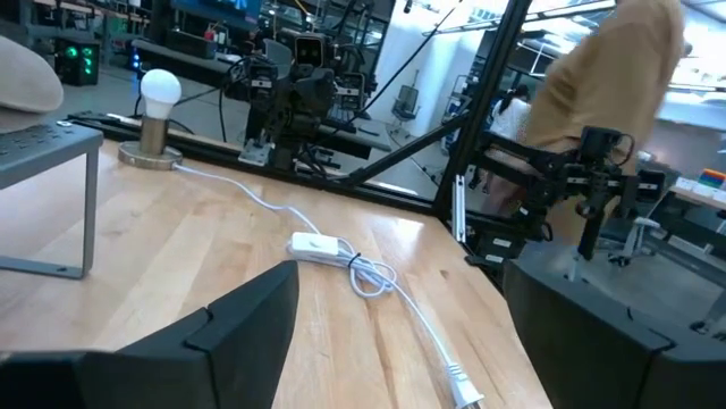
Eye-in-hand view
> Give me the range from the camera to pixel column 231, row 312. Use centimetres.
7.2
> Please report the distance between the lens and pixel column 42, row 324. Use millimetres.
279
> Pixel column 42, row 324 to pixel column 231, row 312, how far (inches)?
12.3
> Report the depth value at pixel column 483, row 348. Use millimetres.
421
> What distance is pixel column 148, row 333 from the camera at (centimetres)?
29.6
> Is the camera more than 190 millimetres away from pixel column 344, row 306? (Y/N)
Y
